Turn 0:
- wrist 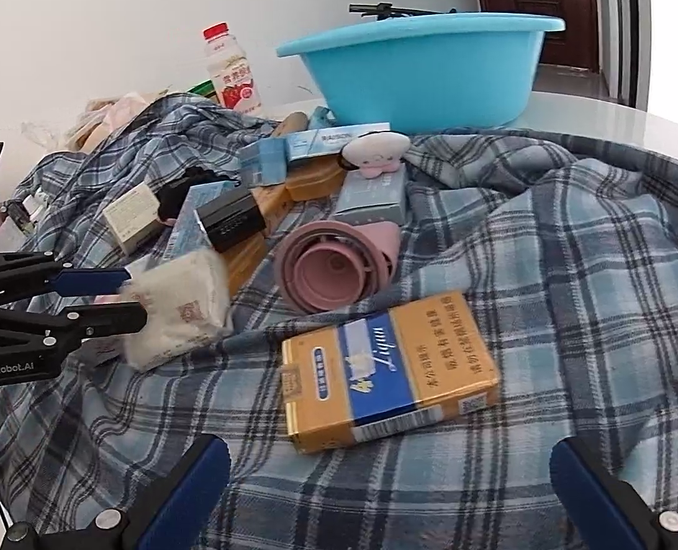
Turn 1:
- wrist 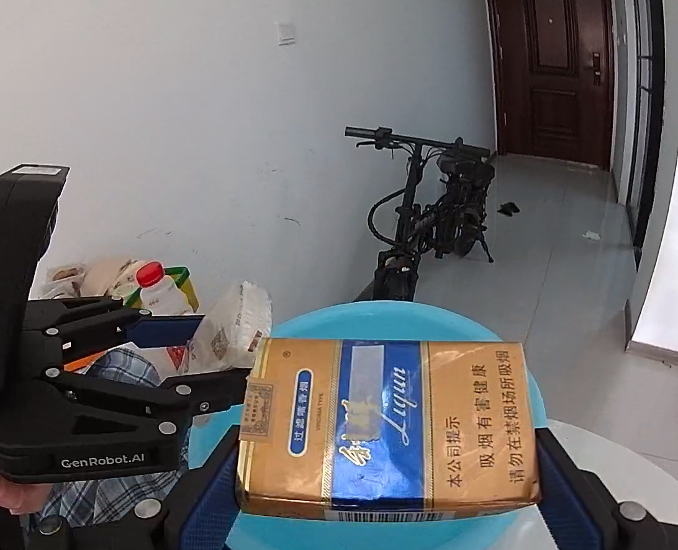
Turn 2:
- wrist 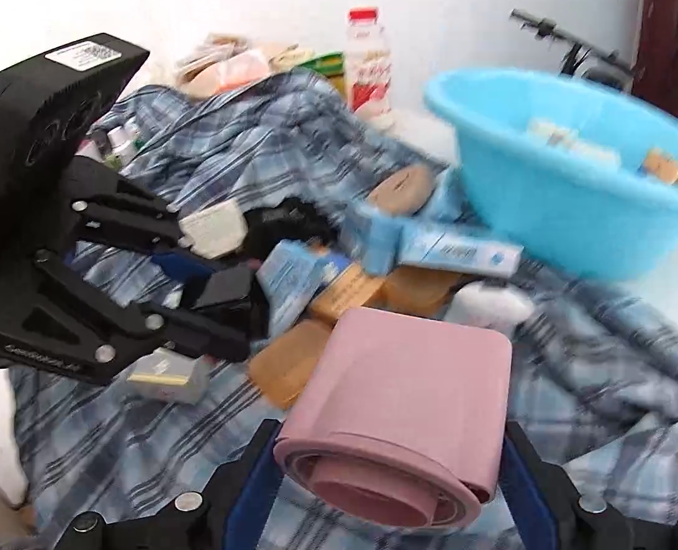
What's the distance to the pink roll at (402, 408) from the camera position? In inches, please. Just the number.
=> 3.6
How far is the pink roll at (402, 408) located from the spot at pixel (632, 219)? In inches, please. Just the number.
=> 8.5
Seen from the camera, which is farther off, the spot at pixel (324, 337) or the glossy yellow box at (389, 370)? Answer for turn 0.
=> spot at pixel (324, 337)
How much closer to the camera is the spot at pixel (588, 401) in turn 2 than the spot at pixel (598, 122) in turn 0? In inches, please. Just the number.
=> 6.2
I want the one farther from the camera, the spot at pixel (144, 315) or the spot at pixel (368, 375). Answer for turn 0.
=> spot at pixel (144, 315)
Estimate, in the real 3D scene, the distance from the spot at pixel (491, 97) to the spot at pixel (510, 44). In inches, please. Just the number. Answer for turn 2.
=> 56.1
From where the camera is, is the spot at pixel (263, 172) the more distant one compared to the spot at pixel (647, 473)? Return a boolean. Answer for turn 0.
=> True
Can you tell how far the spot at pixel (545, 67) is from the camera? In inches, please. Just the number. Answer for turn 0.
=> 124.9
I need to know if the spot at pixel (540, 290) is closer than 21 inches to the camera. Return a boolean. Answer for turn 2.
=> True
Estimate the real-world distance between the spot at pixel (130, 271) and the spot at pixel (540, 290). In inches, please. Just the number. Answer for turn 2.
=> 14.5
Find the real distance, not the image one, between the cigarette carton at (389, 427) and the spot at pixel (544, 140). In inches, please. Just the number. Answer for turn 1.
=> 161.6
